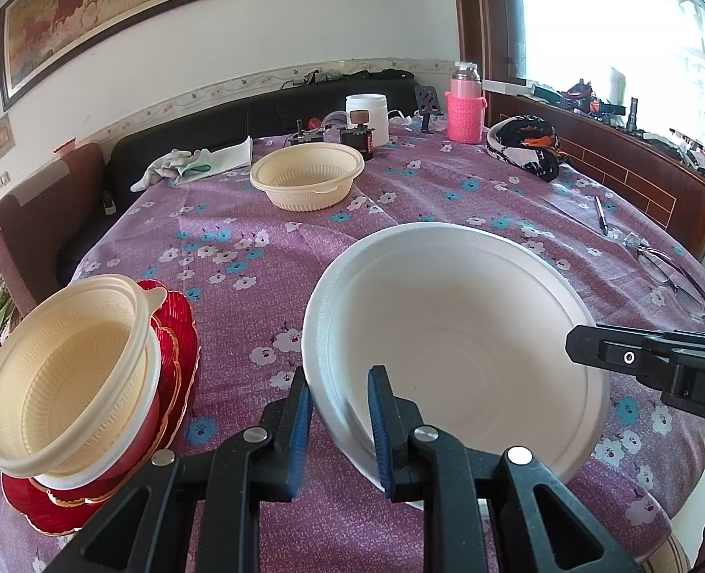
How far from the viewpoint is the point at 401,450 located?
2.88 inches

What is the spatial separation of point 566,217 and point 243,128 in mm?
1535

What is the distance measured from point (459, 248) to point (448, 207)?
0.699 feet

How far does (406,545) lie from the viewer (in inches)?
4.02

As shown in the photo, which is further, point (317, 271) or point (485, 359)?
point (317, 271)

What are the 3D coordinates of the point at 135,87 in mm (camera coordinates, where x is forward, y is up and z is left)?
(1187, 1190, 1259)

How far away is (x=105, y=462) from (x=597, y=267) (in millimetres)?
421

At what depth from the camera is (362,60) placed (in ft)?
4.872

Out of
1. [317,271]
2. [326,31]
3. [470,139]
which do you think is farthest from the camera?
[326,31]

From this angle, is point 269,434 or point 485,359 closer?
point 269,434

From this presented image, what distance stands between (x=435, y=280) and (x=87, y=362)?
24.3 cm

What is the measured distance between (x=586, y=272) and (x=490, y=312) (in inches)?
6.79

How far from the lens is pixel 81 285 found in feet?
0.500

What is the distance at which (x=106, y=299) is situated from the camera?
15.4cm

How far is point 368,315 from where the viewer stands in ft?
0.515

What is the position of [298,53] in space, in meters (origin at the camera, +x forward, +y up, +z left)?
(1.380, 1.348, 0.297)

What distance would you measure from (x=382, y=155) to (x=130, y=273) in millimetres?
452

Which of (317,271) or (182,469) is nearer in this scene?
(182,469)

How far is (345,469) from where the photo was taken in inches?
5.44

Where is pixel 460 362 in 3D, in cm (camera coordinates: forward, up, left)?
(17.0, -4.4, -6.4)

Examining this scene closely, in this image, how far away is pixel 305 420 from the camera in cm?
9.2

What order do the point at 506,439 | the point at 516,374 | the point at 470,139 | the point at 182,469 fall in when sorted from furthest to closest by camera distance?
the point at 470,139, the point at 516,374, the point at 506,439, the point at 182,469

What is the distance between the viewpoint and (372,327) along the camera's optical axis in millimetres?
157
